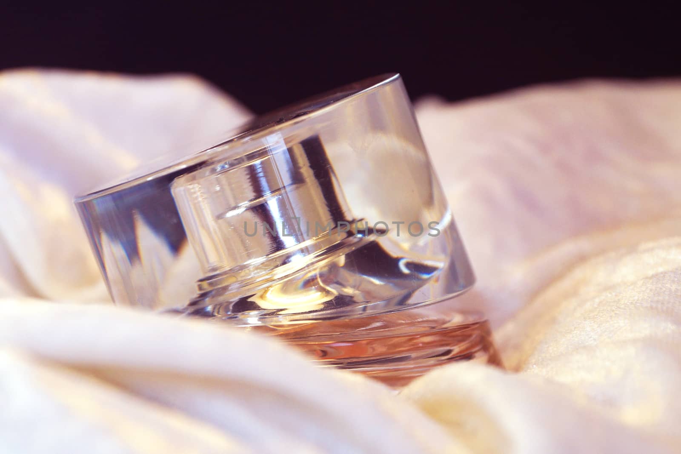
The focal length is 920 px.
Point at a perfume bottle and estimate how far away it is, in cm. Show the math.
Pixel: (304, 238)
Endpoints: (75, 200), (467, 265)
Span in pixels = √((467 - 75)² + (265 - 200)²) = 397 px
Real span ≈ 5.3 cm
Distance = focal length · real span / span in pixels = 920 · 5.3 / 397 = 12.3 cm
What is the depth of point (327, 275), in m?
0.120
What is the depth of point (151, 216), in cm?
12.6
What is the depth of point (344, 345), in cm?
12.2
